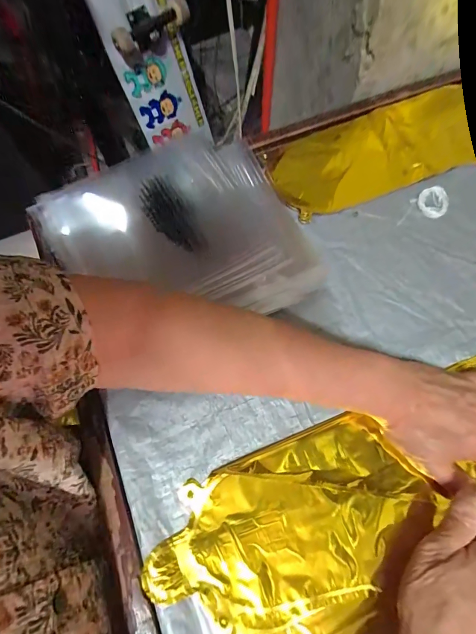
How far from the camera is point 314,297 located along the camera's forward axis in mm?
367

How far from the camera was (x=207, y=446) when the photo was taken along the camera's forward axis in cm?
31.3

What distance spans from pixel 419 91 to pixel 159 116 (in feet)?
2.372

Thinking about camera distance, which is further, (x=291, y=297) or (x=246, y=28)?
(x=246, y=28)

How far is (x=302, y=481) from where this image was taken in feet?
0.984

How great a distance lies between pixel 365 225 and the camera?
409 millimetres

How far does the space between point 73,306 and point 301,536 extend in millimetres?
258

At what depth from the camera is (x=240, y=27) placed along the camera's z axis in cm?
127.2

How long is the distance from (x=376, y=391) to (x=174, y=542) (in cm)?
20.7

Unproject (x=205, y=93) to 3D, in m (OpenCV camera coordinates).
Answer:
(-0.155, -1.063, 1.608)

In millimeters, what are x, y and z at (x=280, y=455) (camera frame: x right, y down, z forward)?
(39, 125, 306)

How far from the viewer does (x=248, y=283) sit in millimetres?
359

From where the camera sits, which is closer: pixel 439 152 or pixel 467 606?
pixel 467 606

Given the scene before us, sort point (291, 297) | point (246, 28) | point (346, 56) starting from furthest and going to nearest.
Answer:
point (246, 28)
point (346, 56)
point (291, 297)

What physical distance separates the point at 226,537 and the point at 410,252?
35.6 centimetres

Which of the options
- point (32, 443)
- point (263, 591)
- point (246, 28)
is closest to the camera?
point (32, 443)

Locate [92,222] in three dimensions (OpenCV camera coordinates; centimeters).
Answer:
(-19.1, -12.5, 44.7)

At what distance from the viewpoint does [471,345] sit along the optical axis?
350 mm

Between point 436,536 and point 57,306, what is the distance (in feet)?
1.021

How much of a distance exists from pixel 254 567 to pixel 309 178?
425 millimetres

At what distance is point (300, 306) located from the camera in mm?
362

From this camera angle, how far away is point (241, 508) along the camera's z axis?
292 millimetres

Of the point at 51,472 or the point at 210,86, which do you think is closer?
the point at 51,472
